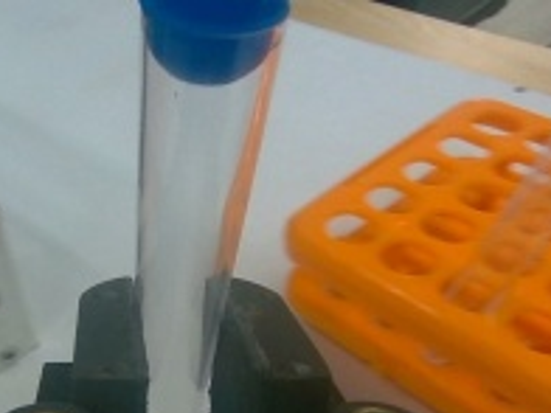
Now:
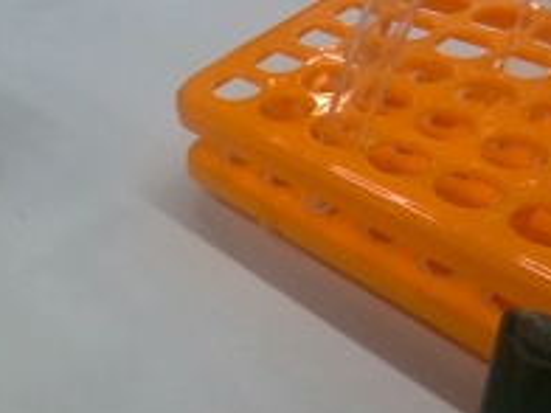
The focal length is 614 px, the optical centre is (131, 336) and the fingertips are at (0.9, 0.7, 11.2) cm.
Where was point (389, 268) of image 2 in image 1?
out of view
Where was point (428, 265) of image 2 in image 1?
out of view
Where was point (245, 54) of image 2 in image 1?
[356, 188]
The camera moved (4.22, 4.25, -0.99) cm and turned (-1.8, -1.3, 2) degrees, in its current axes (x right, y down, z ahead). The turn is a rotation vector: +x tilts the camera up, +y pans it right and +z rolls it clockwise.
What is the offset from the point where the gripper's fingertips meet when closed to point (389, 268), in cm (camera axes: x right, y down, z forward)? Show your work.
Same point in image 1: out of view, so can't triangulate
Estimated depth ≈ 19.1 cm
Right of the camera = (x − centre x) × depth ÷ focal length = (389 − 131) × 19.1 ÷ 614 = 8.0 cm
Down from the camera = (y − centre y) × depth ÷ focal length = (268 − 336) × 19.1 ÷ 614 = -2.1 cm
Offset = (right, down, depth) − fingertips = (8.0, -2.1, 19.1) − (0.9, 0.7, 11.2) = (7.1, -2.8, 7.9) cm
Would closing now pinch that exact spot? no
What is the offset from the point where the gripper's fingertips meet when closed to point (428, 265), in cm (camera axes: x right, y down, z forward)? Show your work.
Same point in image 1: out of view, so can't triangulate
Estimated depth ≈ 18.3 cm
Right of the camera = (x − centre x) × depth ÷ focal length = (428 − 131) × 18.3 ÷ 614 = 8.9 cm
Down from the camera = (y − centre y) × depth ÷ focal length = (265 − 336) × 18.3 ÷ 614 = -2.1 cm
Offset = (right, down, depth) − fingertips = (8.9, -2.1, 18.3) − (0.9, 0.7, 11.2) = (8.0, -2.8, 7.1) cm
Would closing now pinch that exact spot? no
